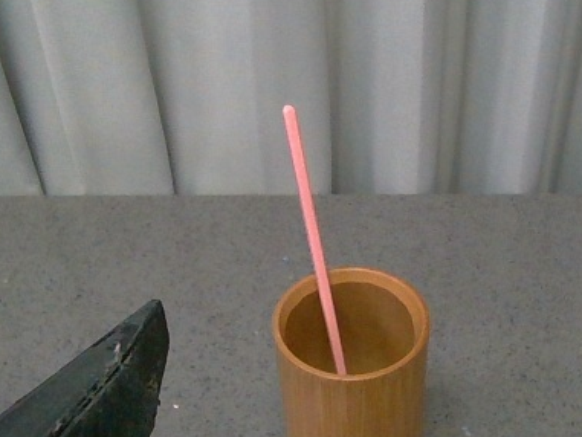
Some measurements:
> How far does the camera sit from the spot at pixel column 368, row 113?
24.7 in
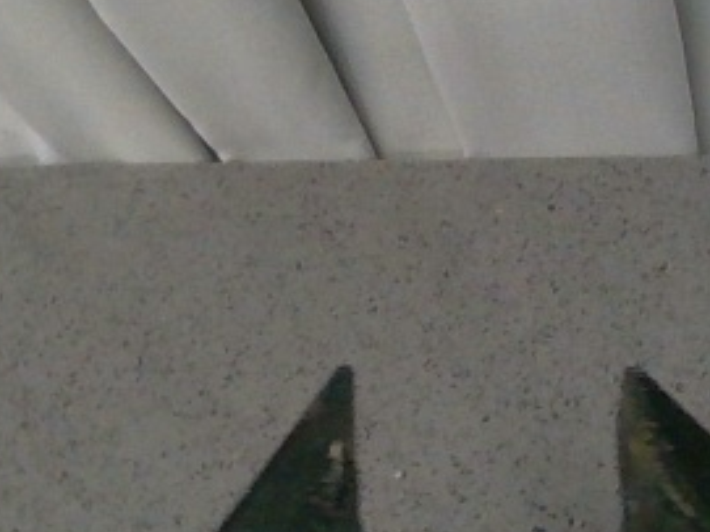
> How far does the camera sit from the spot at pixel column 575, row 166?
16.8 in
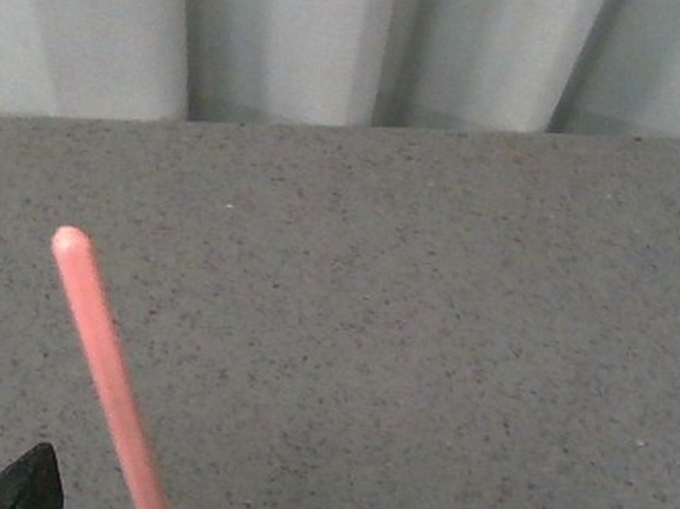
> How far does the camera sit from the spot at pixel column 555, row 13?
17.2 in
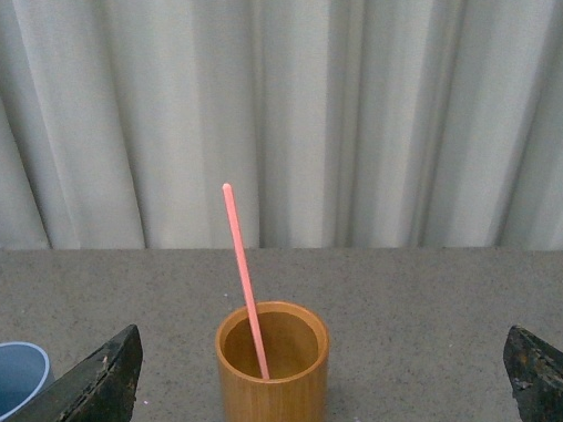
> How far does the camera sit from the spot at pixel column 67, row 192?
23.5 in
